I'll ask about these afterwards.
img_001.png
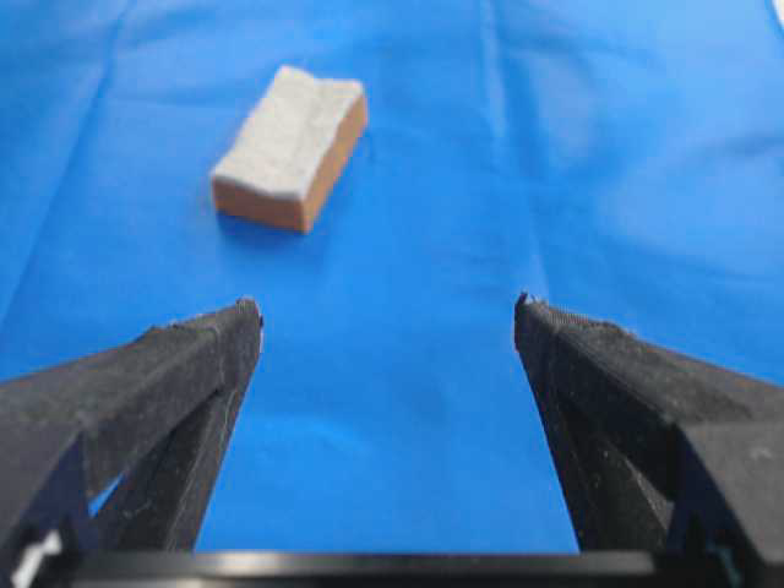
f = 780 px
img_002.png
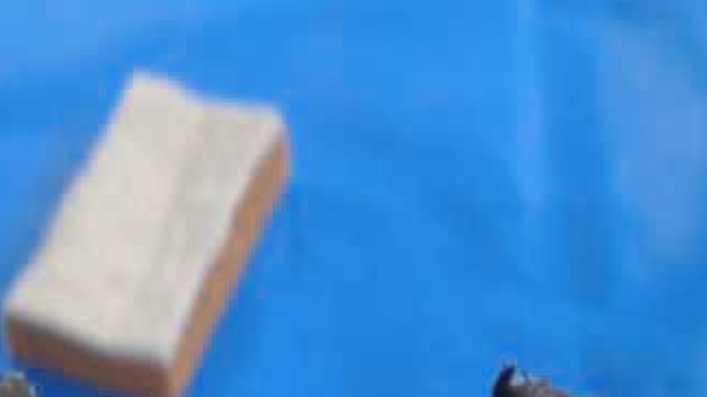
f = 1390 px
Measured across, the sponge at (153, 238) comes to 0.06 metres.
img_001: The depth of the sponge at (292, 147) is 0.45 metres.
